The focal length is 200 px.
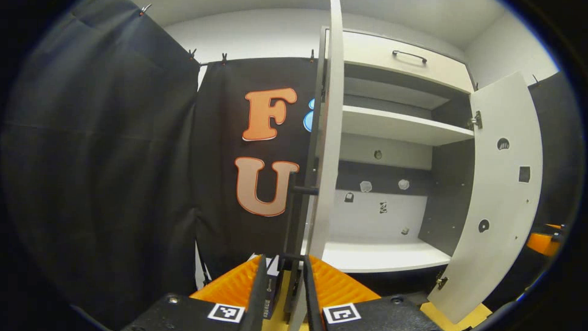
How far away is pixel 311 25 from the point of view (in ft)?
3.299

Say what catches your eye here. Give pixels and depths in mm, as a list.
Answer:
- dark handle [410, 54]: 406 mm

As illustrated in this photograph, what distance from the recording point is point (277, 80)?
958 millimetres

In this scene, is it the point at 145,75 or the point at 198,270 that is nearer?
the point at 145,75

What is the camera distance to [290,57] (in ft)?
3.181

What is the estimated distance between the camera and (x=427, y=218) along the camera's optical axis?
647 millimetres

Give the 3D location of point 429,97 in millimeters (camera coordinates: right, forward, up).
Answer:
(484, 528, 272)

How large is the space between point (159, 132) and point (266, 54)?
0.814m

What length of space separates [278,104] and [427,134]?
2.311 ft

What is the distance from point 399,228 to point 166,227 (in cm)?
105.7

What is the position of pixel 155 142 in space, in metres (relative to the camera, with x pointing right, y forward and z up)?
(-0.598, 0.682, 0.113)

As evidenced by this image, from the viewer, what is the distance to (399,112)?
0.689 metres

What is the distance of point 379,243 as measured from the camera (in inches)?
24.91

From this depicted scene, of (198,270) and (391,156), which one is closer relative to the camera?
(391,156)

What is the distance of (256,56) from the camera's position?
101.5 centimetres

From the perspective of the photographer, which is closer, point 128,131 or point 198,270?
point 128,131

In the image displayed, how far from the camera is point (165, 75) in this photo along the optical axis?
678 mm

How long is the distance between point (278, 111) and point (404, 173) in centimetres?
67.1
